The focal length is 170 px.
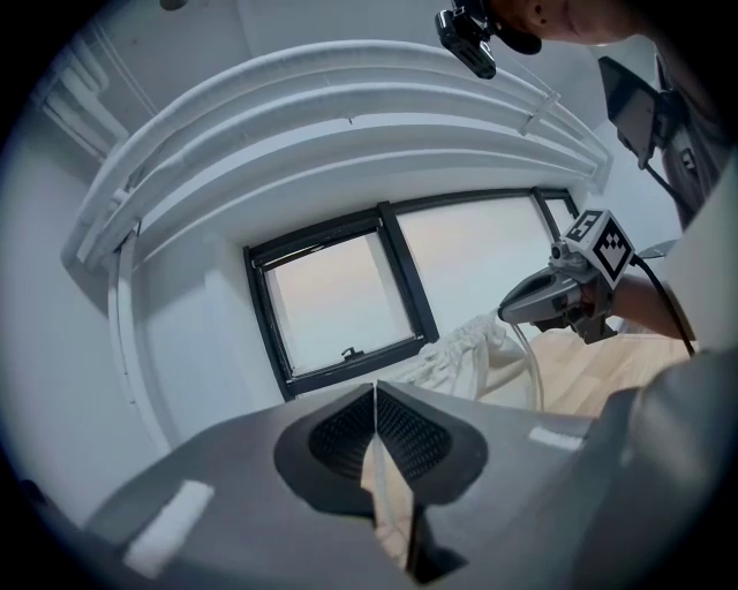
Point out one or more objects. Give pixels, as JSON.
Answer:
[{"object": "bag", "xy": [467, 357]}, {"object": "beige drawstring", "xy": [534, 362]}]

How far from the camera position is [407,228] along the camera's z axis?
105.6 cm

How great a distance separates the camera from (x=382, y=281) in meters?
1.028

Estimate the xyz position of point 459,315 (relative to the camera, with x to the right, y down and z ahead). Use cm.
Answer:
(55.5, 11.3, 102.5)

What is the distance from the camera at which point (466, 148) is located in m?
0.820

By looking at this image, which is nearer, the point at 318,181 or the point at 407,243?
the point at 318,181

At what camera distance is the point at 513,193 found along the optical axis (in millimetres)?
1148

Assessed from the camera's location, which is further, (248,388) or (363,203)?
(363,203)

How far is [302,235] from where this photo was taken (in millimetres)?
964

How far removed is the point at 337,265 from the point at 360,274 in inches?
5.82

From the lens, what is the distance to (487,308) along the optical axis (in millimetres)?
1033

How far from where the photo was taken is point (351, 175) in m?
0.744

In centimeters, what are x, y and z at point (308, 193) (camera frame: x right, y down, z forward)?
(-29.7, -49.4, 72.2)

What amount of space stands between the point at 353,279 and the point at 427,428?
97.3 centimetres

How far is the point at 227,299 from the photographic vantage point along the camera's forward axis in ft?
2.206

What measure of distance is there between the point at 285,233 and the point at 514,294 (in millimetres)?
1105

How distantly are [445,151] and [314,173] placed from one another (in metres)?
0.771

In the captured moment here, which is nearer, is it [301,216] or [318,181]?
[318,181]
